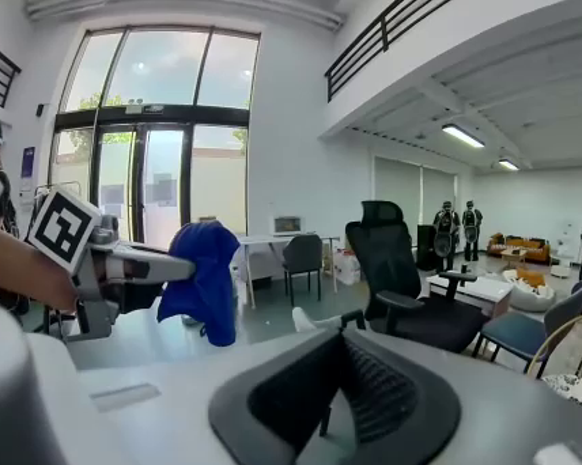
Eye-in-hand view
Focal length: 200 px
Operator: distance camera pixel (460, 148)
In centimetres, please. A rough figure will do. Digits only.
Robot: 333
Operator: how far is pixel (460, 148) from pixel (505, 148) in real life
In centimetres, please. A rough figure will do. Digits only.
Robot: 101
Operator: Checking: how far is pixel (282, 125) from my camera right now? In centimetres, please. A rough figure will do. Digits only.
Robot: 314
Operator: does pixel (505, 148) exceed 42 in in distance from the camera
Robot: yes
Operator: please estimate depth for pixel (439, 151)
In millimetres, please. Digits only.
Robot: 3810
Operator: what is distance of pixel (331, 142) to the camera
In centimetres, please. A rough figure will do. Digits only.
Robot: 338
